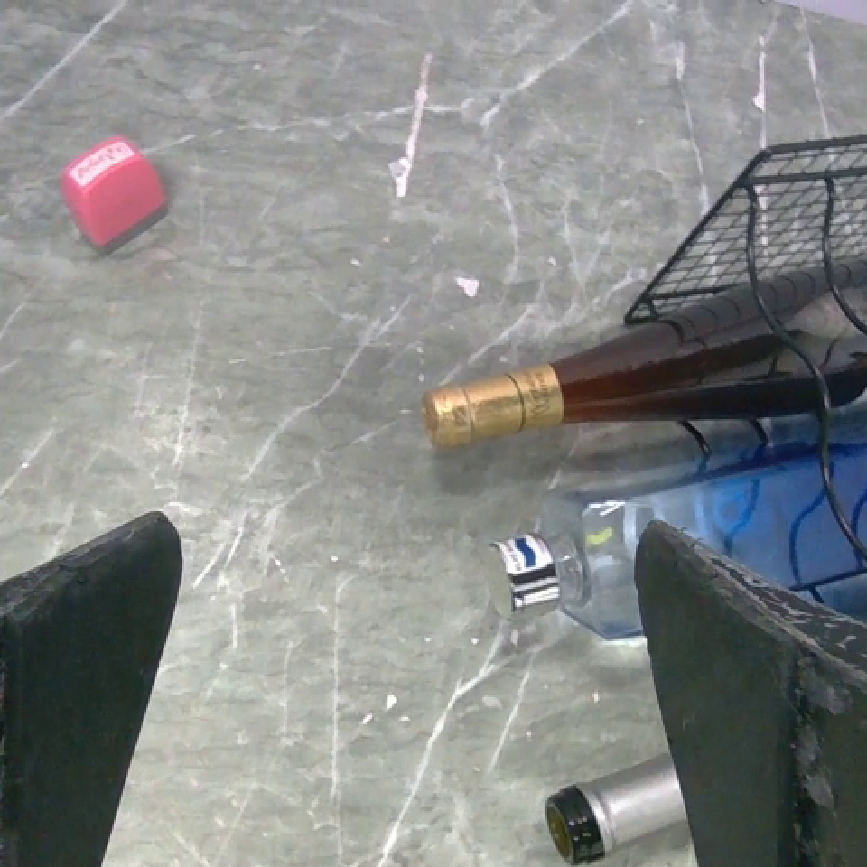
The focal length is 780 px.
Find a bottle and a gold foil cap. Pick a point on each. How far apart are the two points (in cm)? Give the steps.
Bottle: pixel (696, 365), depth ≈ 37.1 cm
Gold foil cap: pixel (504, 405), depth ≈ 36.0 cm
Offset across the image ≈ 9.4 cm
Depth offset = 37.1 - 36.0 = 1.1 cm
Total distance = sqrt(offset across the image^2 + depth offset^2) = sqrt(9.4^2 + 1.1^2) = 9.5 cm
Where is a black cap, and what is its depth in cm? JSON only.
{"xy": [569, 811], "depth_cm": 30.1}
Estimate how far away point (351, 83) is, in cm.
45.8
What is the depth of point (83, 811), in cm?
10.9
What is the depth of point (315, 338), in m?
0.408
